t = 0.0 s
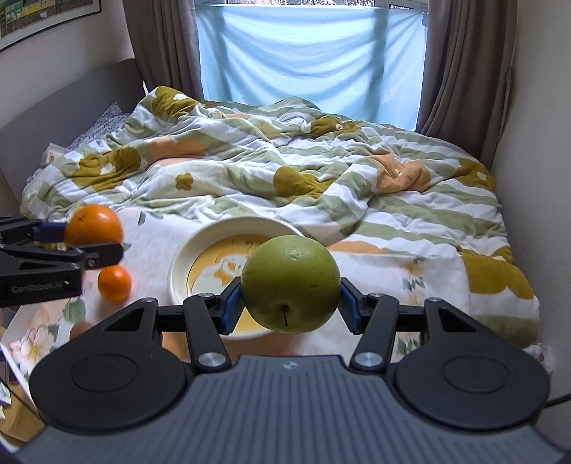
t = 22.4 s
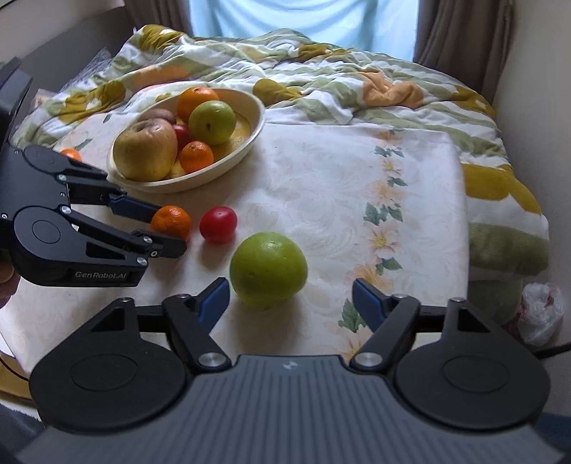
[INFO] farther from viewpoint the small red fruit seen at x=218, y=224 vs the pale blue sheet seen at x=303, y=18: The pale blue sheet
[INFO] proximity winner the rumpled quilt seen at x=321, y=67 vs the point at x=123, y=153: The point at x=123, y=153
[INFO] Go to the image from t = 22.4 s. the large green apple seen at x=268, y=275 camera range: 6 in
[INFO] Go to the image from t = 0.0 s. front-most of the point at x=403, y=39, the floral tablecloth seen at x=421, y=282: The floral tablecloth seen at x=421, y=282
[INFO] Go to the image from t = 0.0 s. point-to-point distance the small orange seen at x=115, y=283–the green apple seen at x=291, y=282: 13 in
